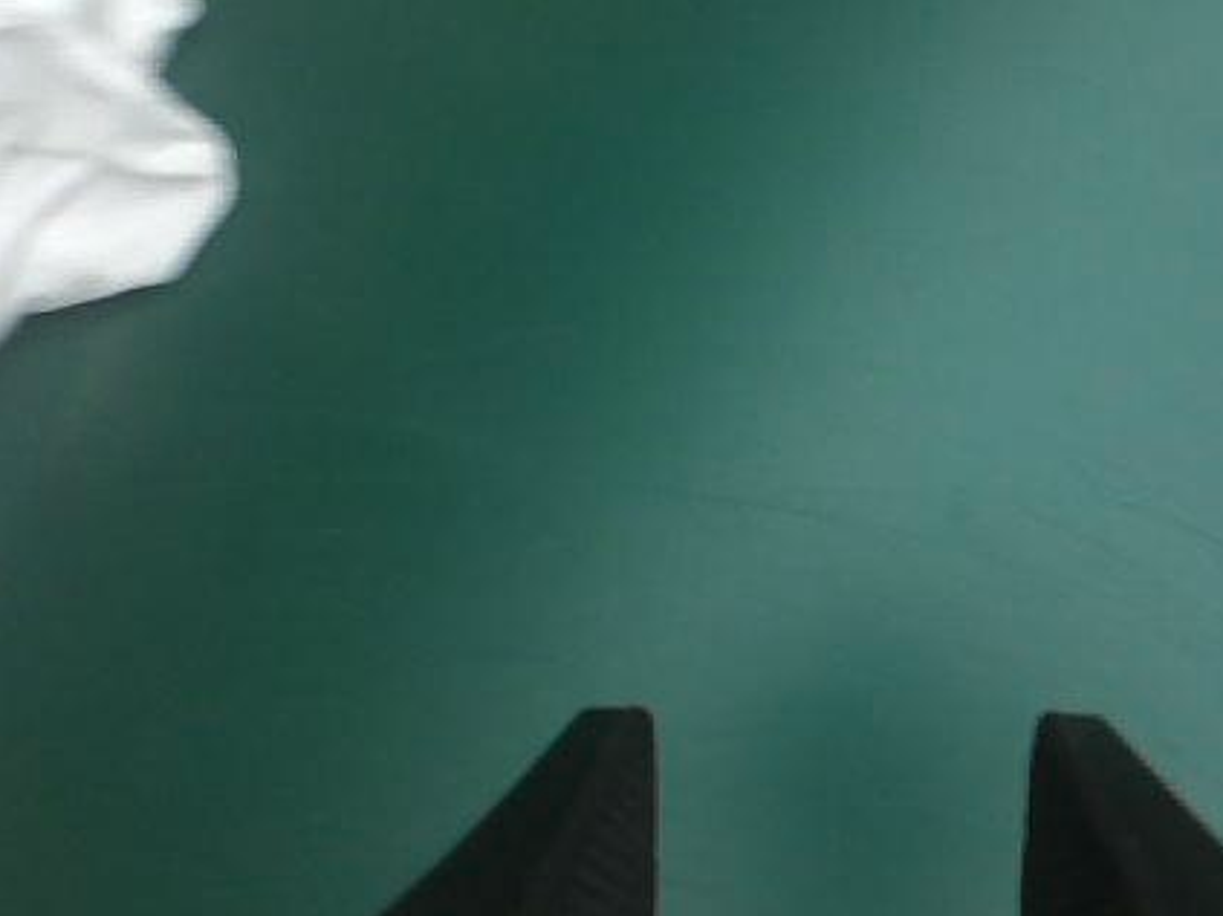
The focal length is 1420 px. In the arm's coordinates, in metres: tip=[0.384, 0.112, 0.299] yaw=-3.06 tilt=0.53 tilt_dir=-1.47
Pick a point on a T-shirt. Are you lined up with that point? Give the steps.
T-shirt: at (18, 134)
Spot straight below the gripper: (835, 733)
Offset right in the image ~ -0.200 m
Offset up in the image ~ 0.139 m
Image right, in the arm's axes = (cos(yaw), sin(yaw)) = (cos(-3.06), sin(-3.06)) = (-0.997, -0.082)
Image up, in the arm's axes = (-sin(yaw), cos(yaw)) = (0.082, -0.997)
Move = offset right * image right + offset up * image up = -0.200 * (-0.997, -0.082) + 0.139 * (0.082, -0.997) = (0.211, -0.122) m
Goal = tip + move = (0.384, 0.112) + (0.211, -0.122) = (0.595, -0.010) m
Distance to move = sqrt(0.211**2 + (-0.122)**2) = 0.244 m
Lined up (within 0.02 m)? 0.244 >= 0.02, so no
